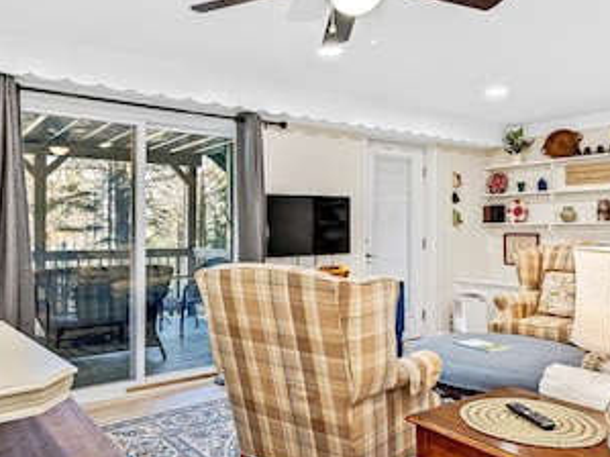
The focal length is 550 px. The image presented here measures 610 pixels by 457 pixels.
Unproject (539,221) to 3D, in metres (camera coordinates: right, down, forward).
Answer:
(2.55, -0.05, 5.90)

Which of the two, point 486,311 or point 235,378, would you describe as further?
point 486,311

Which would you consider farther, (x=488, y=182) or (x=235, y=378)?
(x=488, y=182)

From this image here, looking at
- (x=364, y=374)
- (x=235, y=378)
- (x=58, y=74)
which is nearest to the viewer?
(x=364, y=374)

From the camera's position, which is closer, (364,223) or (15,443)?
(15,443)

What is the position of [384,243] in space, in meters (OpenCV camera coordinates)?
(0.86, 0.19, 5.85)

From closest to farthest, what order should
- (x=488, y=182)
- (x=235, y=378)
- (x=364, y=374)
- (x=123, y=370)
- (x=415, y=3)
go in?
(x=364, y=374) < (x=235, y=378) < (x=415, y=3) < (x=123, y=370) < (x=488, y=182)

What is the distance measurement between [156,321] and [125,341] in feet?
0.97

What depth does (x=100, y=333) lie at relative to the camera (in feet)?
13.8

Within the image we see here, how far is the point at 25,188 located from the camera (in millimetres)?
3690

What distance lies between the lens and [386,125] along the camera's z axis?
521cm

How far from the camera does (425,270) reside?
5.97 m

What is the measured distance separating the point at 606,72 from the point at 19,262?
4367 millimetres

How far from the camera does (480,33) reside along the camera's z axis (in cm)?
343

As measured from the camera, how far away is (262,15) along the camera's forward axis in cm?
315

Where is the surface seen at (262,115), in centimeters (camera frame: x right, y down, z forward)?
(-35, -93, 475)

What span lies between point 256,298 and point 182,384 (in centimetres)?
254

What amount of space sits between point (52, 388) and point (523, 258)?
13.6 feet

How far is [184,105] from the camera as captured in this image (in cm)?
436

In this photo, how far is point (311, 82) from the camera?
4.53 meters

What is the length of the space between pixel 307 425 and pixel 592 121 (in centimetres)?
490

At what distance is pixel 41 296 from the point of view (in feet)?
13.0

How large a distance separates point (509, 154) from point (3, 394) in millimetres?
5850
